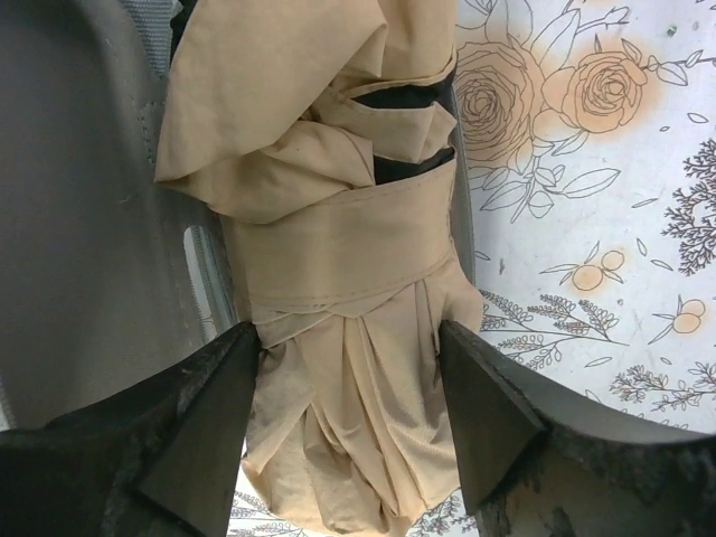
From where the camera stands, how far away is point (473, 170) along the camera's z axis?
0.563 feet

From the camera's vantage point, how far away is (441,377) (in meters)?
0.143

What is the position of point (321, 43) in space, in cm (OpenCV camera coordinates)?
(-0.7, -4.4, 9.5)

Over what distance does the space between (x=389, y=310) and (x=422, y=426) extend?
37 mm

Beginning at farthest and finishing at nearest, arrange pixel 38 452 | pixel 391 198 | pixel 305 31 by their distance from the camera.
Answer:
pixel 391 198 → pixel 305 31 → pixel 38 452

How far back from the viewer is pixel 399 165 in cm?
11.6

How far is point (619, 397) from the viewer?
20.5cm

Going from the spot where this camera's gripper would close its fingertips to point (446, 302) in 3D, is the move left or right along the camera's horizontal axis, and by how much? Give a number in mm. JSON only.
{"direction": "right", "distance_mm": 29}

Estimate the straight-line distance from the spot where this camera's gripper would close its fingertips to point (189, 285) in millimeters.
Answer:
52

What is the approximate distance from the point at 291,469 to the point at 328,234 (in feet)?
0.247

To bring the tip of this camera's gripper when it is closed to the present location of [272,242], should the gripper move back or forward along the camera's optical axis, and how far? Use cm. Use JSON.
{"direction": "back", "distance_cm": 2.7}

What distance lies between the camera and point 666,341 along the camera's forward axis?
7.74 inches

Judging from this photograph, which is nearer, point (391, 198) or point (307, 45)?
point (307, 45)

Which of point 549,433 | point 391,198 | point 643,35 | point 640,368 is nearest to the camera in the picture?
point 549,433

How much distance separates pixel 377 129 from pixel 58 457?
0.088 m

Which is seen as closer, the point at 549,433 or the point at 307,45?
the point at 549,433

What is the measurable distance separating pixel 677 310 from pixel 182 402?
0.191 metres

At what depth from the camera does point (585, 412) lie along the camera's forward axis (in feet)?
0.259

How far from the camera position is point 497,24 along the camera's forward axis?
15.6 centimetres

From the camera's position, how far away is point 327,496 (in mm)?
143

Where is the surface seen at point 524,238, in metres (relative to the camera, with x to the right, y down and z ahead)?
(0.062, -0.011, 0.180)

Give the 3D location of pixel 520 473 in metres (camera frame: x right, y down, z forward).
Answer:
(0.026, 0.033, 0.078)

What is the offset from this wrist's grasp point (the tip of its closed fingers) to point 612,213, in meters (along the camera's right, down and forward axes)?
(0.096, -0.040, 0.029)

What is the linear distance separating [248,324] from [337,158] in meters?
0.057

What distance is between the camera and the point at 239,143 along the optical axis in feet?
0.342

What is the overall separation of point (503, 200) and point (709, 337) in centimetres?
10.7

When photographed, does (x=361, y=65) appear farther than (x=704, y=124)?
No
